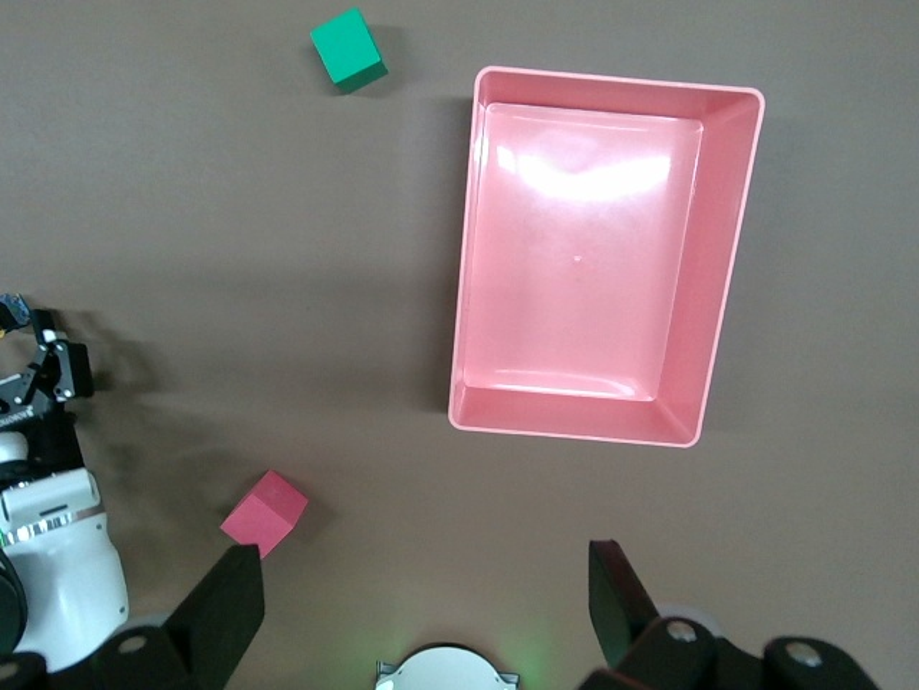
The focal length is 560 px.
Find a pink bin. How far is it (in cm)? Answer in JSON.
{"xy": [468, 259], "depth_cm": 52.6}
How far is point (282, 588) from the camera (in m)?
0.70
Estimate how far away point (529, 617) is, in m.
0.70
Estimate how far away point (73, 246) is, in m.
0.60
